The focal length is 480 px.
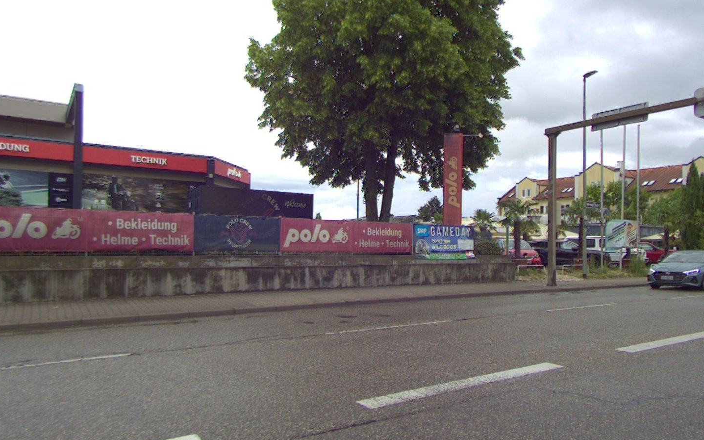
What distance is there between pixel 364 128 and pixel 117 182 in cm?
1546

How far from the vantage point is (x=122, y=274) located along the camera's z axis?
441 inches

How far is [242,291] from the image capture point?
12336mm

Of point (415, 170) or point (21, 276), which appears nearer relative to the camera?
point (21, 276)

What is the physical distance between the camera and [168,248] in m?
12.1

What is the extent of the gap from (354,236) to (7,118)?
28393 millimetres

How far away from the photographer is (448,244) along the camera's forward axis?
17640 millimetres

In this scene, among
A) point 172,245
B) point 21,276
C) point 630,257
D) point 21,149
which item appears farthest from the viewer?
point 630,257

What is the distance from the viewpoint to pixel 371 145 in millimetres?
23030

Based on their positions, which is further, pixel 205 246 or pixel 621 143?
pixel 621 143

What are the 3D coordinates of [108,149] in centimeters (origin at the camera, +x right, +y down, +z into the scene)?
(-1334, -369, 2582)

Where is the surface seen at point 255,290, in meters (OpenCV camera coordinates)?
(-2.63, 1.83, 12.89)

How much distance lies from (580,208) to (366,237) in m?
11.5

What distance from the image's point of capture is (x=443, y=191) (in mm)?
19515

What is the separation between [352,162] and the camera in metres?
25.4

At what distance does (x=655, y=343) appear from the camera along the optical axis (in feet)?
23.5

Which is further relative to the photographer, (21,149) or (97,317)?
(21,149)

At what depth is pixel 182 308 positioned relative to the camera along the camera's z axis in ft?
32.6

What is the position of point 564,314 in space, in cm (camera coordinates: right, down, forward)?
(431, 185, 1001)

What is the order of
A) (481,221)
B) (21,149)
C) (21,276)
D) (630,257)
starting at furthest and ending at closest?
(481,221) > (630,257) > (21,149) > (21,276)

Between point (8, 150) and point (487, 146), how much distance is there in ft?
75.2

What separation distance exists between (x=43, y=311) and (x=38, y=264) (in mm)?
1739

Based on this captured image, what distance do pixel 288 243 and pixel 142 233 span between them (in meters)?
4.02
